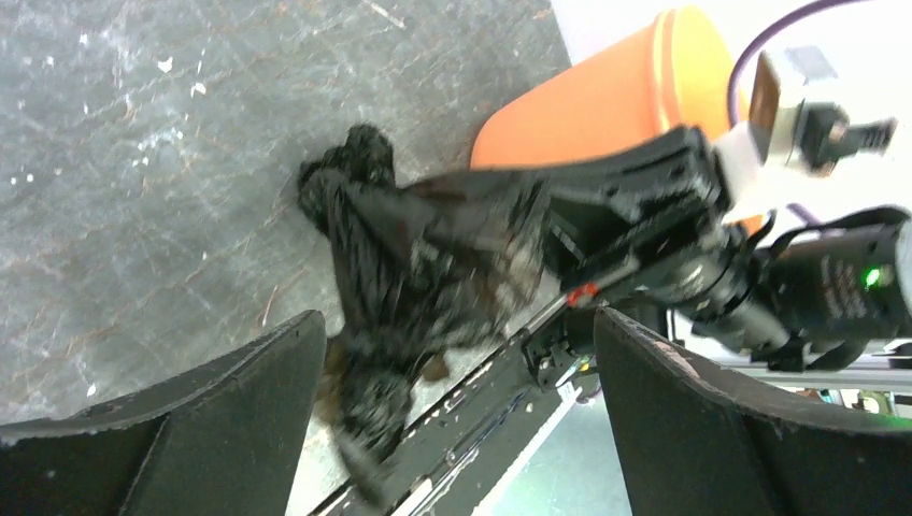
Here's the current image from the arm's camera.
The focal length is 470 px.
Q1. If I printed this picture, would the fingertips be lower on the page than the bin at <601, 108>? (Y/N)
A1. Y.

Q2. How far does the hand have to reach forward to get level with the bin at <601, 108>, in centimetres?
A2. Looks like 27.7 centimetres.

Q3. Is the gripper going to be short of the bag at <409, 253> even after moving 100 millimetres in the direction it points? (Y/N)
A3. N.

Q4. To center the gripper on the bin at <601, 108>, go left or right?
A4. The answer is right.

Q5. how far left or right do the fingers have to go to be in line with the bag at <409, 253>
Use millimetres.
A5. My estimate is 23 millimetres to the left.

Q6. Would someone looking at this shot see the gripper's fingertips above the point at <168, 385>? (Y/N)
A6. Y.

